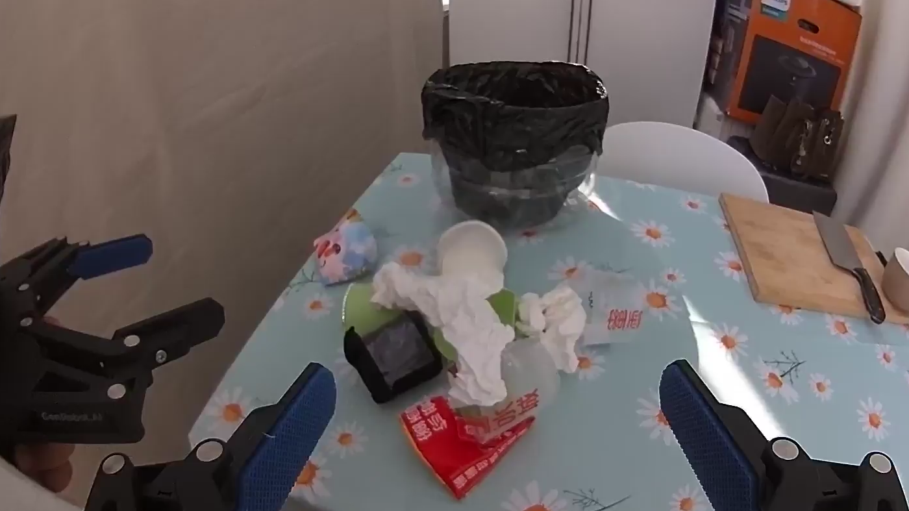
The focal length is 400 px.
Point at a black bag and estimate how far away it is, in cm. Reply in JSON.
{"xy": [515, 128], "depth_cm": 41.4}
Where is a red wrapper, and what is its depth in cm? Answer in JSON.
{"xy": [469, 446], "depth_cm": 30.0}
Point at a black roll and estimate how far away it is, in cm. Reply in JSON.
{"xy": [395, 352], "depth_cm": 33.4}
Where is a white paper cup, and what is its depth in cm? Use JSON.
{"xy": [473, 248], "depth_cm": 39.3}
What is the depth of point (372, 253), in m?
0.476
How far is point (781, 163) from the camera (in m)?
0.965
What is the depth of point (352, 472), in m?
0.290
